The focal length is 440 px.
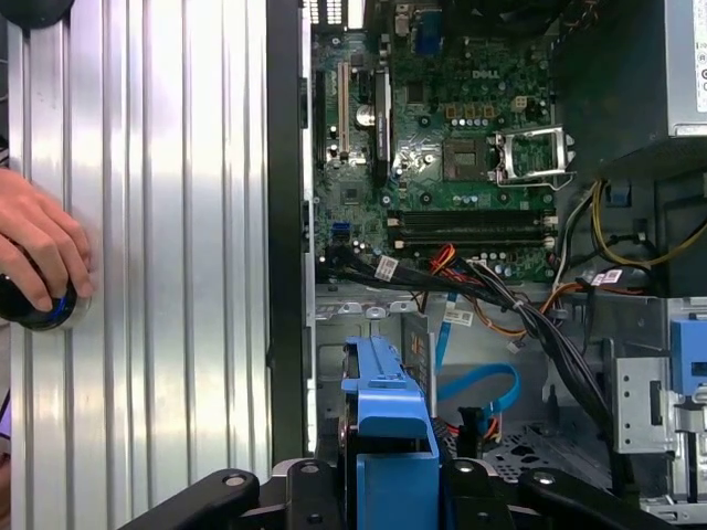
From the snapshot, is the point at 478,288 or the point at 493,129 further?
the point at 493,129

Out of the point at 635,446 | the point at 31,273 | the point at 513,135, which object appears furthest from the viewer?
the point at 513,135

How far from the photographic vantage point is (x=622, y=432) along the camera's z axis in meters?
0.276

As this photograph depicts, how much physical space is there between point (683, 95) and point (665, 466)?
0.800ft

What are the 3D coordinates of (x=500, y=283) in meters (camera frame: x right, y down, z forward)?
(0.125, 0.011, 0.364)

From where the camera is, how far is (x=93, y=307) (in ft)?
1.417

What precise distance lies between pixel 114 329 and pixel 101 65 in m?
0.265

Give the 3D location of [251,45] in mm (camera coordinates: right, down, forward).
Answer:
(-101, -228, 443)

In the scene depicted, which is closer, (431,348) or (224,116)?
(431,348)

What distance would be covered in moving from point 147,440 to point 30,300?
171 millimetres

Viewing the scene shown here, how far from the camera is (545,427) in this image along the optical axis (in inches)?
16.94

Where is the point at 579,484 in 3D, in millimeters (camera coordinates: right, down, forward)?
(56, 53, 106)

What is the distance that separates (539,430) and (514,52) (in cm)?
37.1

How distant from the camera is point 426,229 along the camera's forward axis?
410mm

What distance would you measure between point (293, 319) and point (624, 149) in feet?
0.912

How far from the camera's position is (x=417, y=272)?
1.129ft

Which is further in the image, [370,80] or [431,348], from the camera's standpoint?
[370,80]

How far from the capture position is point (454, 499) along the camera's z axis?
9.6 centimetres

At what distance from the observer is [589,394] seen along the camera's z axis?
310 mm

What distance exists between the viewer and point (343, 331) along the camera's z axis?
43.1 cm

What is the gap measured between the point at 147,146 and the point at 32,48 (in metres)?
0.156

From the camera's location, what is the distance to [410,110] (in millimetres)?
423

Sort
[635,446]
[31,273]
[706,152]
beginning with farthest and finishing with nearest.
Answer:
[31,273], [706,152], [635,446]
